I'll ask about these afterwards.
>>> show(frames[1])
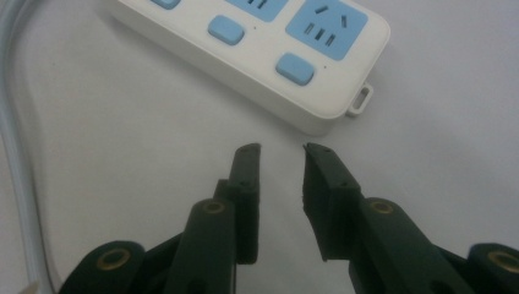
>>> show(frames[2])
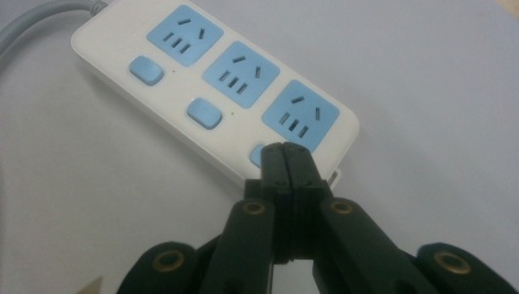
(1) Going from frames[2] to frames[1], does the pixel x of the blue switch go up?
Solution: yes
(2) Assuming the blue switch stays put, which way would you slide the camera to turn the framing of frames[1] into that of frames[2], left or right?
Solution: right
